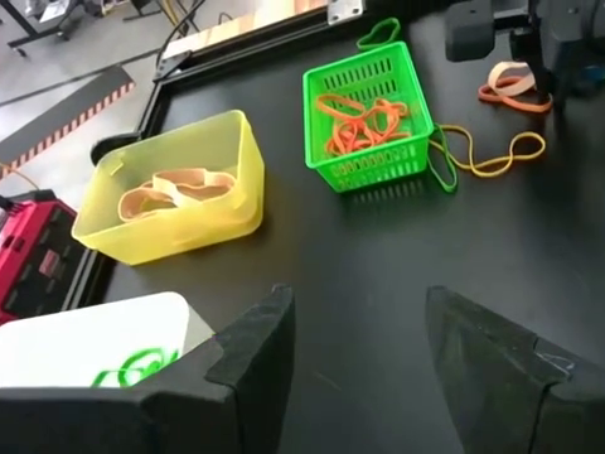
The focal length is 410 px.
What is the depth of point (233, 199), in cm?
37.1
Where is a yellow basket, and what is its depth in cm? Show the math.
Position in the image: (213, 144)
Endpoints: (73, 228), (263, 164)
Size in the image = √((263 − 73)² + (228 − 164)²) = 200 px
Actual size ≈ 20.1 cm
Distance = focal length × actual size / size in the image = 410 × 20.1 / 200 = 41.2 cm
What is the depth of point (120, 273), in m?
0.450
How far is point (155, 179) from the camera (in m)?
0.460
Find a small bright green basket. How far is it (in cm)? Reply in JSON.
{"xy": [376, 75], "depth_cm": 45.1}
